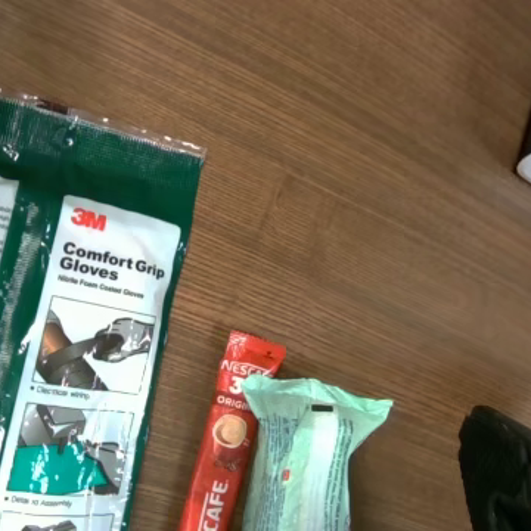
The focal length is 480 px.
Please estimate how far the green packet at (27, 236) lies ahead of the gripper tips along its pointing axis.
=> 0.125 metres
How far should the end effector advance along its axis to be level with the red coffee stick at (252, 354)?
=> 0.135 metres
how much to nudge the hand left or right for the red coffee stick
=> Right 0.019 metres
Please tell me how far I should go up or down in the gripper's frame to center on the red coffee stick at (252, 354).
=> Down 0.080 metres
